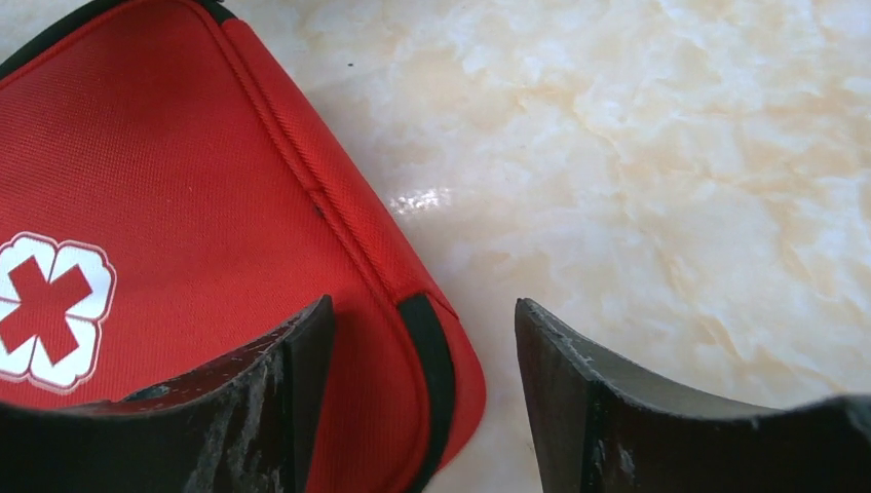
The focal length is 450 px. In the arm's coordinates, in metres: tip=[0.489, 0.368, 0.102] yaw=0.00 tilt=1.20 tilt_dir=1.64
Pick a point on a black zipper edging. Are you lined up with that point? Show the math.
Black zipper edging: pixel (415, 308)
Where the gripper would land, going straight down: (424, 310)
Gap right in the image ≈ -0.002 m
Gap up in the image ≈ -0.001 m
Image right, in the arm's axes = (cos(yaw), sin(yaw)) = (cos(0.00), sin(0.00)) = (1.000, 0.000)
Image up, in the arm's axes = (-sin(yaw), cos(yaw)) = (0.000, 1.000)
Move = gap right × image right + gap up × image up = -0.002 × (1.000, 0.000) + (-0.001) × (0.000, 1.000) = (-0.002, -0.001) m
Goal = tip + move = (0.489, 0.368) + (-0.002, -0.001) = (0.487, 0.367) m
Length of the move = √((-0.002)² + (-0.001)²) = 0.002 m
Lined up (within 0.02 m)? 0.002 < 0.02, so yes
